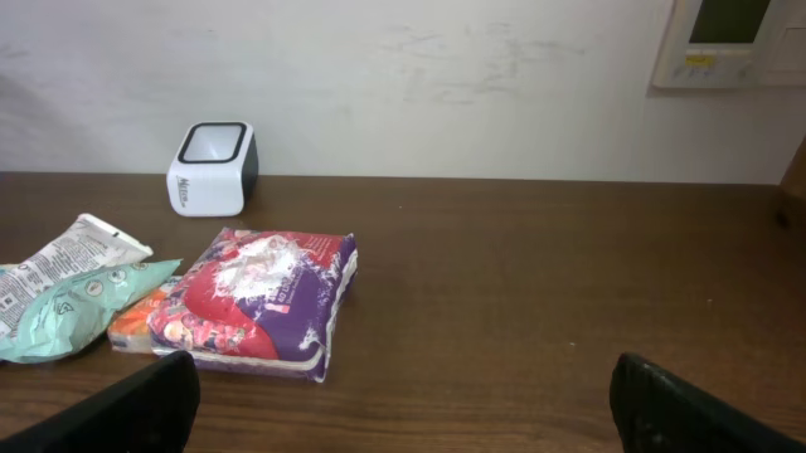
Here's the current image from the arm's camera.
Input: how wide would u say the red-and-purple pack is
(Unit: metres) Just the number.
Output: 0.120
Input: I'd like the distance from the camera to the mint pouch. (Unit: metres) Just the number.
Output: 0.289
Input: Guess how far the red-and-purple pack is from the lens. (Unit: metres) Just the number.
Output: 0.276
